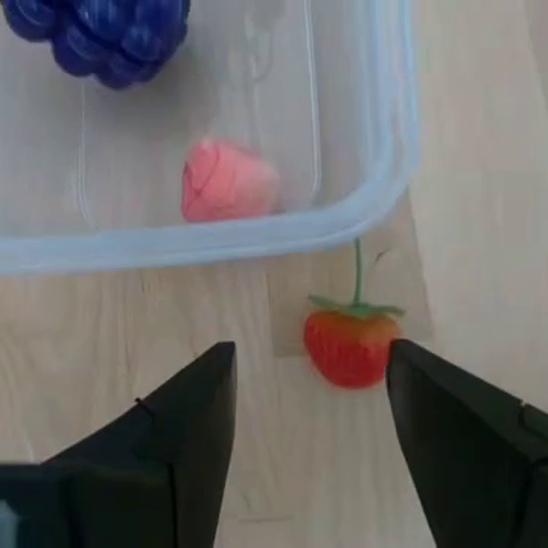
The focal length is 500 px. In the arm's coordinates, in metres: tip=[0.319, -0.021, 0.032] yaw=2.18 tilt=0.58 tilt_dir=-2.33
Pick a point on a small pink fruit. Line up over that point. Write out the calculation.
Small pink fruit: pixel (229, 180)
Going straight down, the gripper lands at: (316, 365)
Error right in the image ≈ -0.021 m
Error up in the image ≈ 0.048 m
Image right, in the arm's axes = (cos(yaw), sin(yaw)) = (cos(2.18), sin(2.18)) = (-0.572, 0.820)
Image up, in the arm's axes = (-sin(yaw), cos(yaw)) = (-0.820, -0.572)
Move = error right × image right + error up × image up = -0.021 × (-0.572, 0.820) + 0.048 × (-0.820, -0.572) = (-0.027, -0.045) m
Goal = tip + move = (0.319, -0.021) + (-0.027, -0.045) = (0.292, -0.066) m
Length of the move = √((-0.027)² + (-0.045)²) = 0.052 m
Lined up to begin with (within 0.02 m)? 0.052 ≥ 0.02, so no
